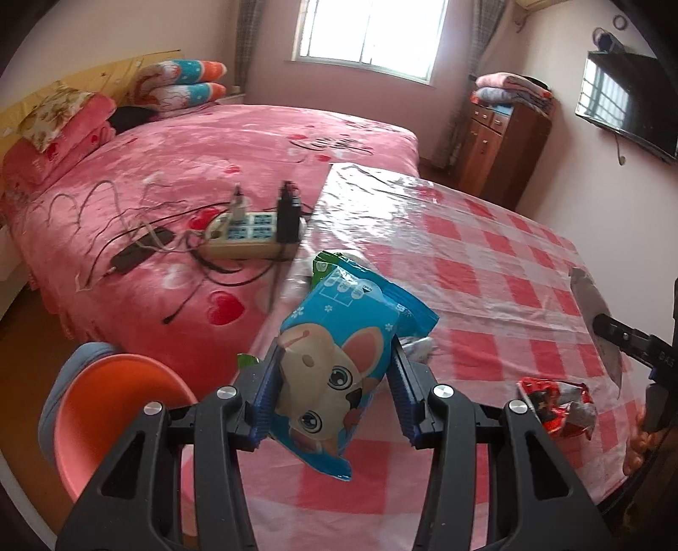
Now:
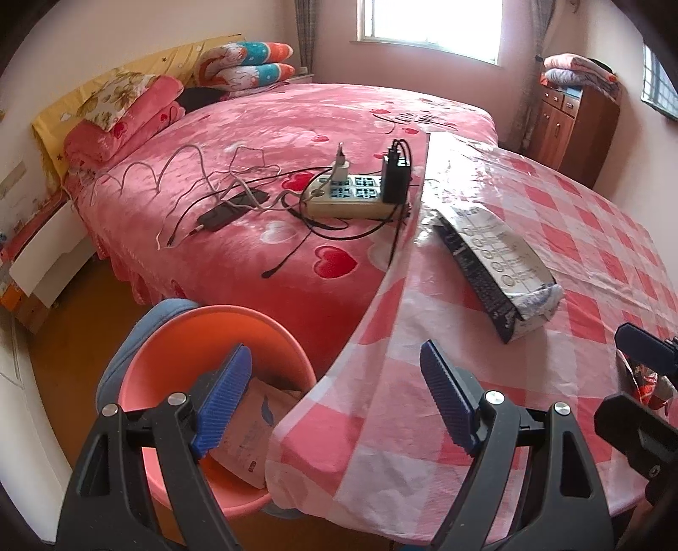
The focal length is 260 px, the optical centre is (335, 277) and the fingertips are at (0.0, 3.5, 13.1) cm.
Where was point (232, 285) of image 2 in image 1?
[138, 330]
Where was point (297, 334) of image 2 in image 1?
[189, 381]
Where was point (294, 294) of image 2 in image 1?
[188, 341]
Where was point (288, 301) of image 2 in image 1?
[183, 348]
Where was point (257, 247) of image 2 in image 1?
[159, 292]
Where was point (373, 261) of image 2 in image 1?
[261, 306]
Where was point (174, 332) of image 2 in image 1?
[91, 378]
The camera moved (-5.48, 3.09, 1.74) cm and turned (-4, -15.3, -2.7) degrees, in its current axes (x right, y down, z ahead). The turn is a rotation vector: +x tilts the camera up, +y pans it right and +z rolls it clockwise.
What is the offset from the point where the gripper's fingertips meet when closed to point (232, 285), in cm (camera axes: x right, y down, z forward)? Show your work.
In image 1: (138, 330)
Lens distortion: too large to triangulate
Depth by eye ≈ 34.2 cm
Right of the camera ≈ -14.4 cm
Down from the camera ≈ 1.1 cm
From the fingertips = (right, down, depth) - fingertips = (-14.4, 1.1, 34.2) - (0.0, 3.5, 13.1) = (-14.4, -2.4, 21.1) cm
Between the fingers? no
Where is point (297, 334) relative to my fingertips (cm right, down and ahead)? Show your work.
In image 1: (189, 381)
Lens distortion: too large to triangulate
Depth by eye ≈ 29.4 cm
Right of the camera ≈ -4.4 cm
Down from the camera ≈ 6.6 cm
From the fingertips = (right, down, depth) - fingertips = (-4.4, 6.6, 29.4) - (0.0, 3.5, 13.1) = (-4.4, 3.1, 16.3) cm
Between the fingers? no
